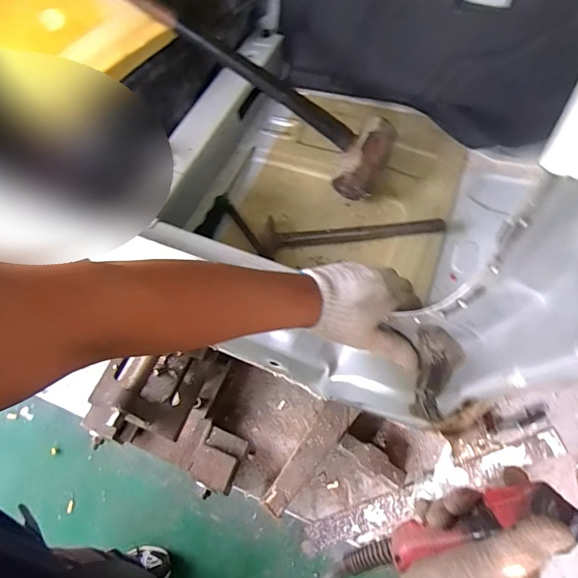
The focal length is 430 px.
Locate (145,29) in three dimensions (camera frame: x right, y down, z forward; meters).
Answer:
(-0.225, -0.407, 0.648)

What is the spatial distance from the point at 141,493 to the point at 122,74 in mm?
1228

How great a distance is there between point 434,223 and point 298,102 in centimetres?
31.2

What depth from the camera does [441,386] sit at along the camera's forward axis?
0.43m

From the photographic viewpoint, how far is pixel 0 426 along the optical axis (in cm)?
141.8

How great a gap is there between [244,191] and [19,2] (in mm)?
464

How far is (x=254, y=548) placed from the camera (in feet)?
4.18

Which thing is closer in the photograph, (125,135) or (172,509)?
(125,135)

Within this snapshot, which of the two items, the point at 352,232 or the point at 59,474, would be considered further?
the point at 59,474

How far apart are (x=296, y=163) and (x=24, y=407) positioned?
1.29 meters

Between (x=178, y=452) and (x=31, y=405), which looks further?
(x=31, y=405)

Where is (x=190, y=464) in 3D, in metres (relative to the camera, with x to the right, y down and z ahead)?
(-0.198, 0.352, 0.862)

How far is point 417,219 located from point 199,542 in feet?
3.69

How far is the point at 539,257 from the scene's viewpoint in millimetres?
320

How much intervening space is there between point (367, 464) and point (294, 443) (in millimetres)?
156

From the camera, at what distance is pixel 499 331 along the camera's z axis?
0.39m

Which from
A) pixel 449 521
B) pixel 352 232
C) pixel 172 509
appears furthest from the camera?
pixel 172 509

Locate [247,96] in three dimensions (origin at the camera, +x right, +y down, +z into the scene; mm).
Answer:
(-83, -387, 846)

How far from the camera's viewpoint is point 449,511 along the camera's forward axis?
411mm

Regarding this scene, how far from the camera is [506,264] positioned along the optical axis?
341mm

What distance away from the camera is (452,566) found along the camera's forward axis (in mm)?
370

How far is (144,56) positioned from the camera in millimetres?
671

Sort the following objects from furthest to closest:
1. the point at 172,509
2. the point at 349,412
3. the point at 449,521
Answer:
the point at 172,509 > the point at 349,412 > the point at 449,521
